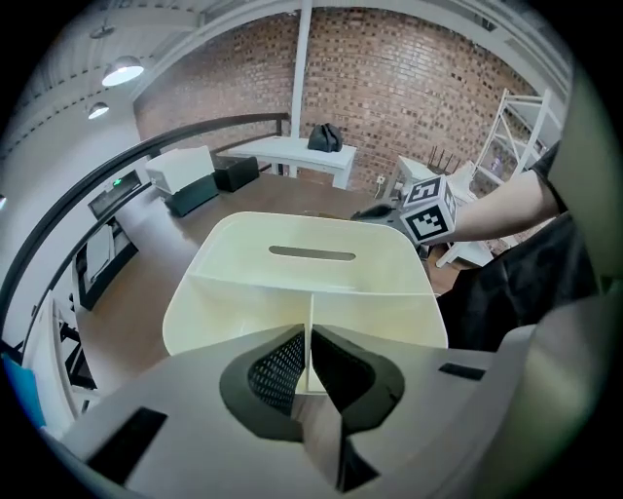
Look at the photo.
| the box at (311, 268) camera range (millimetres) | 214 |
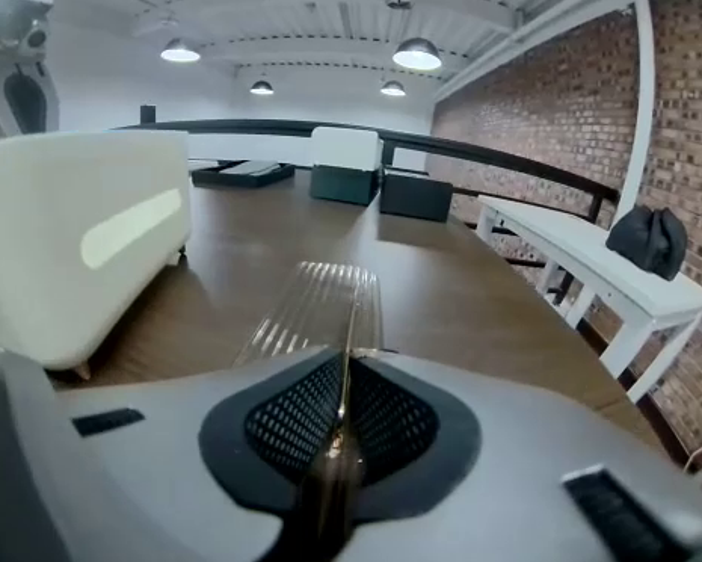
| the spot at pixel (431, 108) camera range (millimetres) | 4004 |
